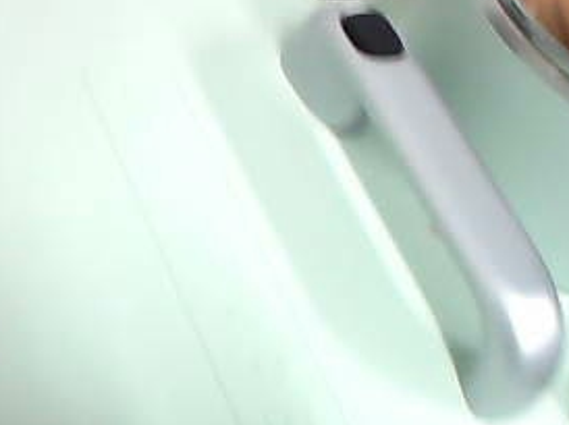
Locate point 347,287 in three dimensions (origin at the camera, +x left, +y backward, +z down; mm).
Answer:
(-18, -276, 22)

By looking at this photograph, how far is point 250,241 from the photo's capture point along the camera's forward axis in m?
0.28

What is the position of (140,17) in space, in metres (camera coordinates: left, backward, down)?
(0.046, -0.325, -0.063)

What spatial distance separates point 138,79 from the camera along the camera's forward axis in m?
0.31

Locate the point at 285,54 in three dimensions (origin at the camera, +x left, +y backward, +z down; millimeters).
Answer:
(-1, -326, -53)

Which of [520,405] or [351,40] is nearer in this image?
[520,405]

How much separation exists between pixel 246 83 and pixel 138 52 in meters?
0.03

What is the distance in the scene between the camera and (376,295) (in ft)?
0.91

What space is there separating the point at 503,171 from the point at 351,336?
3.34 inches

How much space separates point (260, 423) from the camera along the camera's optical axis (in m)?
0.24

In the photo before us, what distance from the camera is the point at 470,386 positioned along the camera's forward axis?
25.6 centimetres

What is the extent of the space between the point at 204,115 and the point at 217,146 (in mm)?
13

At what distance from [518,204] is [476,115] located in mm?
34

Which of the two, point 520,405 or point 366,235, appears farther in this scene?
point 366,235

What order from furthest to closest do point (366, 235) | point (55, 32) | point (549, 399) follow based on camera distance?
point (55, 32) > point (366, 235) > point (549, 399)

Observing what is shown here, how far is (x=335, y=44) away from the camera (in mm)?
287

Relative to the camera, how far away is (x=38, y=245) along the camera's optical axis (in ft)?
0.86

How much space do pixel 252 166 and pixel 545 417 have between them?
0.384 feet

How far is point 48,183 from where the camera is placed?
0.28m

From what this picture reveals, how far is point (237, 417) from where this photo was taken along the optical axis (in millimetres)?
244

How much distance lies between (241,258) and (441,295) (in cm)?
5.9

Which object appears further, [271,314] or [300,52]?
[300,52]

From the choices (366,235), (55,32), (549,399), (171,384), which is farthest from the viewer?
(55,32)
